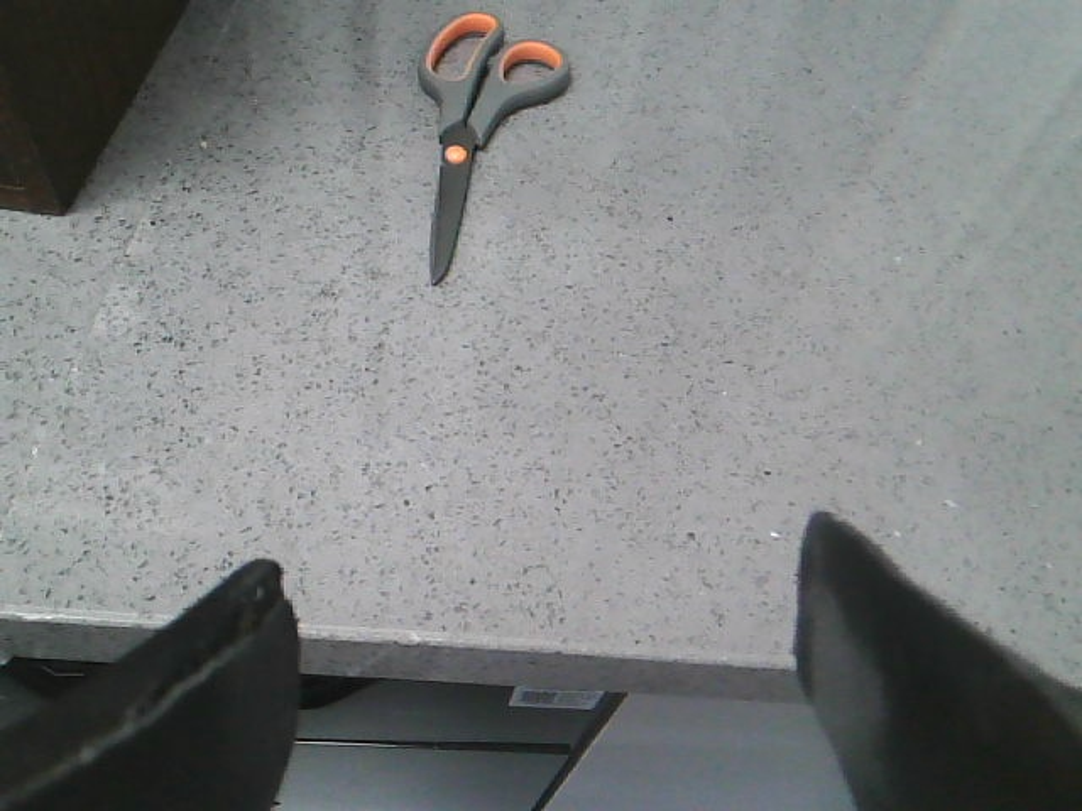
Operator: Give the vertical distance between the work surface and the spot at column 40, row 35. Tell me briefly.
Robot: Its height is 68mm.
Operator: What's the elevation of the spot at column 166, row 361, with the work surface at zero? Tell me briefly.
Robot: It's 0mm up.
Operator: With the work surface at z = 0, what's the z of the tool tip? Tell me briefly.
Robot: The drop is 157mm.
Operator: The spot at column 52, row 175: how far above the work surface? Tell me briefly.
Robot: Its height is 20mm.
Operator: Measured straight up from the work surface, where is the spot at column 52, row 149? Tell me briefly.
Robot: Its height is 28mm.
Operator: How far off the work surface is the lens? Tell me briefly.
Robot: It's 268mm up.
